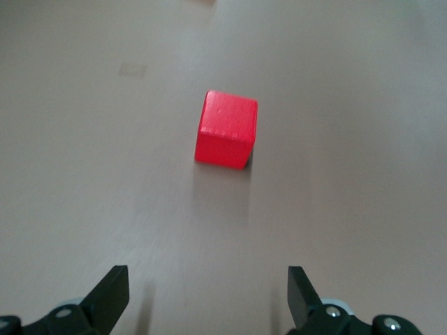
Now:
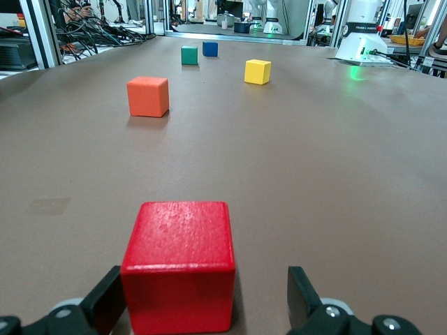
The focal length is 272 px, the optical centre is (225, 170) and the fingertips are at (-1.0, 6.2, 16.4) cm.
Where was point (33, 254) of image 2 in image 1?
[131, 108]
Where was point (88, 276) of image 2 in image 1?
[167, 130]
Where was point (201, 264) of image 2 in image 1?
[237, 136]
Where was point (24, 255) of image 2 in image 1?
[125, 107]
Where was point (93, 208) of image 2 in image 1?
[163, 79]
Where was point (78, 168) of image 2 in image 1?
[148, 38]
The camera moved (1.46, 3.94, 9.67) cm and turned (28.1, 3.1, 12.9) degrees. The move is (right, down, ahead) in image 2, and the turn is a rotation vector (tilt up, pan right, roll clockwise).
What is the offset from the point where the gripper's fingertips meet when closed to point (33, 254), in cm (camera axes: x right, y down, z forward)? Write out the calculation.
In image 1: (131, 108)
Lens distortion: small
With the camera's turn undone = (131, 108) rotated by (-28.1, -3.1, -12.9) degrees = (114, 269)
Shift in x = 114 - 33 = 81 px
Pixels from centre = 114 - 225 = -111 px
Depth = (focal length * move right - pixels from centre * move ahead) / shift = (272 * 1.46 - (-111) * 9.67) / 81 = (397.12 - (-1073.37)) / 81 = 1470.49 / 81 = 18.2 cm
Right of the camera ~ -13.0 cm
Down from the camera ~ 5.7 cm
Offset = (right, down, depth) - fingertips = (-13.0, 5.7, 18.2) - (-1.0, 6.2, 16.4) = (-12.0, -0.5, 1.8) cm
Is that point where the fingertips would close? no
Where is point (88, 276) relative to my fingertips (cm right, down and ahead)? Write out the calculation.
In image 1: (167, 130)
Lens distortion: small
With the camera's turn undone = (167, 130) rotated by (-28.1, -3.1, -12.9) degrees = (155, 284)
Shift in x = 155 - 88 = 67 px
Pixels from centre = 155 - 225 = -70 px
Depth = (focal length * move right - pixels from centre * move ahead) / shift = (272 * 1.46 - (-70) * 9.67) / 67 = (397.12 - (-676.9)) / 67 = 1074.02 / 67 = 16.0 cm
Right of the camera ~ -8.2 cm
Down from the camera ~ 6.3 cm
Offset = (right, down, depth) - fingertips = (-8.2, 6.3, 16.0) - (-1.0, 6.2, 16.4) = (-7.2, 0.1, -0.4) cm
Is that point where the fingertips would close? no
